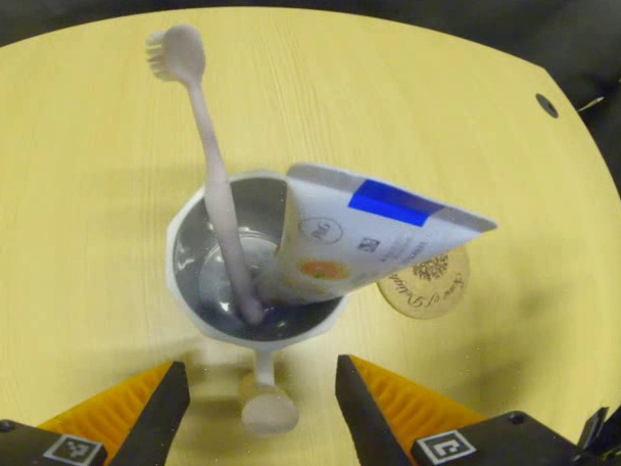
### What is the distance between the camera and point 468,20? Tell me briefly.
45.6cm or so.

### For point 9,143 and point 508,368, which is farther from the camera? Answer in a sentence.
That would be point 508,368.

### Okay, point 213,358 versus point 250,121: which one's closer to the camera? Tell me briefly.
Point 213,358, I think.

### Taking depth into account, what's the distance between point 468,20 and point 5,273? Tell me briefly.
81.1cm

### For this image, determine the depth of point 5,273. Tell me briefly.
17.3cm.

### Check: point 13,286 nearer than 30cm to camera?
Yep

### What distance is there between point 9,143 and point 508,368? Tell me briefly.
About 54.8cm, straight-line.

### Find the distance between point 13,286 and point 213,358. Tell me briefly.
Approximately 17.3cm.

